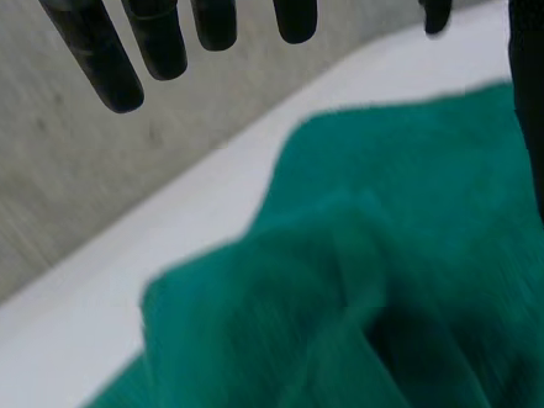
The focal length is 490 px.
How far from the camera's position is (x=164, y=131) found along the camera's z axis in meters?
0.700

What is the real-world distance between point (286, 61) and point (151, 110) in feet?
0.827

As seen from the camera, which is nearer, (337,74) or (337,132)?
(337,132)

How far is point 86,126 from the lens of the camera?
2.109 ft

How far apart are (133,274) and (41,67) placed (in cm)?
34.0

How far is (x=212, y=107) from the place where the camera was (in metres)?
0.739

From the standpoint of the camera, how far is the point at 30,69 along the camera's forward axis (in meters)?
0.608

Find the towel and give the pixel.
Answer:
(381, 319)

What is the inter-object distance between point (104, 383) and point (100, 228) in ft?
1.314

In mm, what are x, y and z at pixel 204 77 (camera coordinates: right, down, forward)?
(-99, -188, 731)

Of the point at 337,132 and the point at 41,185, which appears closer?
the point at 337,132

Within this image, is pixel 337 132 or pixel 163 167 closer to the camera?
pixel 337 132

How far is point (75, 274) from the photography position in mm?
531

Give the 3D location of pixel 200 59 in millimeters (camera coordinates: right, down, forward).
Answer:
(-104, -213, 727)

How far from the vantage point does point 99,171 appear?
0.652 m

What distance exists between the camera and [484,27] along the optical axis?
540mm

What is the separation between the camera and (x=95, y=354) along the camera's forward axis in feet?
1.053

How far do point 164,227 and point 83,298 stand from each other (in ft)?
0.348
